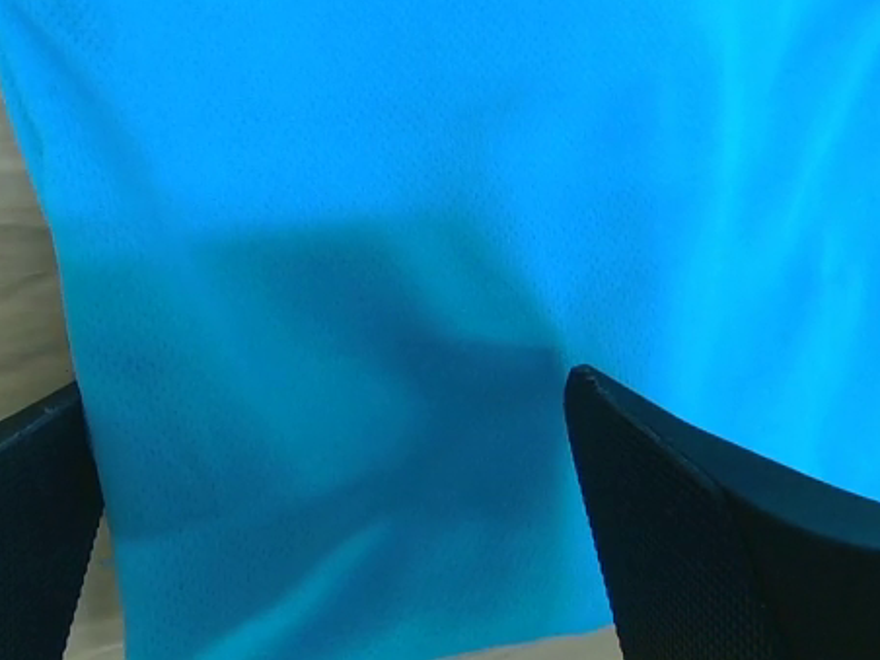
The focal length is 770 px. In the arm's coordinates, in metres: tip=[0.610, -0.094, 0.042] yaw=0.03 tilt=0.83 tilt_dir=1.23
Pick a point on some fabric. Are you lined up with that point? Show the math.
Fabric: at (413, 113)
Going straight down, the gripper lands at: (338, 383)
Gap right in the image ≈ 0.016 m
Gap up in the image ≈ 0.052 m
Image right, in the arm's axes = (cos(yaw), sin(yaw)) = (cos(0.03), sin(0.03)) = (1.000, 0.030)
Image up, in the arm's axes = (-sin(yaw), cos(yaw)) = (-0.030, 1.000)
Move = gap right · image right + gap up · image up = 0.016 · (1.000, 0.030) + 0.052 · (-0.030, 1.000) = (0.014, 0.052) m
Goal = tip + move = (0.610, -0.094) + (0.014, 0.052) = (0.624, -0.042) m
Length of the move = √(0.014² + 0.052²) = 0.054 m
Lined up (within 0.02 m)? 0.054 ≥ 0.02, so no
